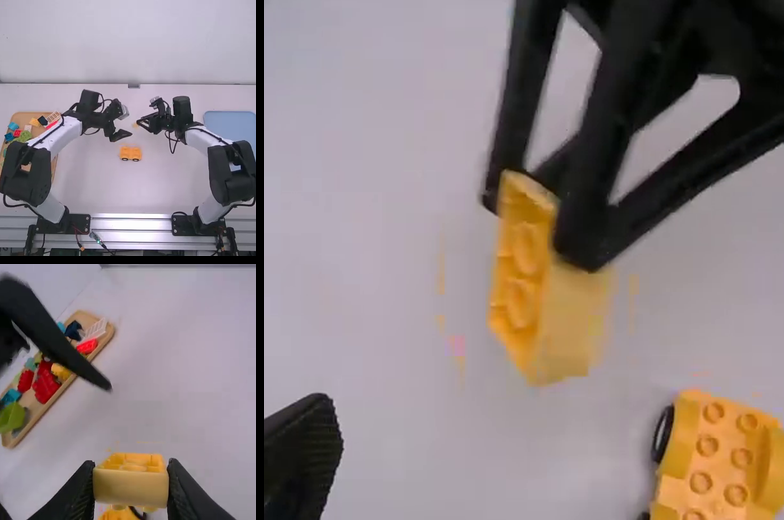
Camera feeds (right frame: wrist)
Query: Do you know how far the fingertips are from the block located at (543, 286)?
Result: Around 1.3 in to the block located at (543, 286).
